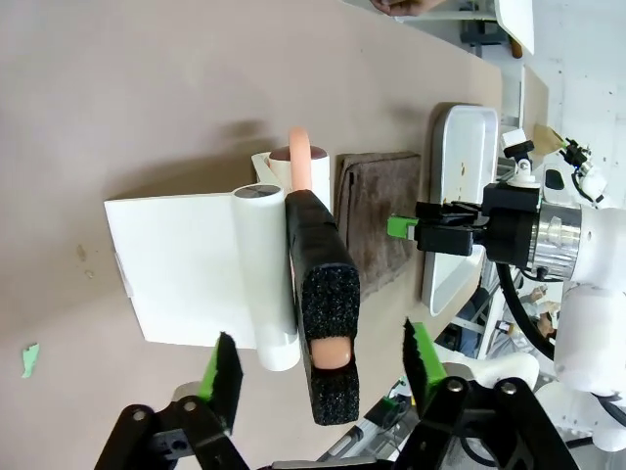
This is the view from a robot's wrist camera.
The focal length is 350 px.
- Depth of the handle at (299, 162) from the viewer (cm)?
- Close to 19.7cm.
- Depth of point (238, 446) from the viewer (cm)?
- Close to 33.0cm.
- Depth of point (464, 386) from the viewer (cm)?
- Close to 9.9cm.
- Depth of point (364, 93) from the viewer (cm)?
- Close to 33.3cm.
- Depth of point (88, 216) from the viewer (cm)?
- Close to 17.5cm.
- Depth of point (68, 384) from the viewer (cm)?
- Close to 18.2cm.
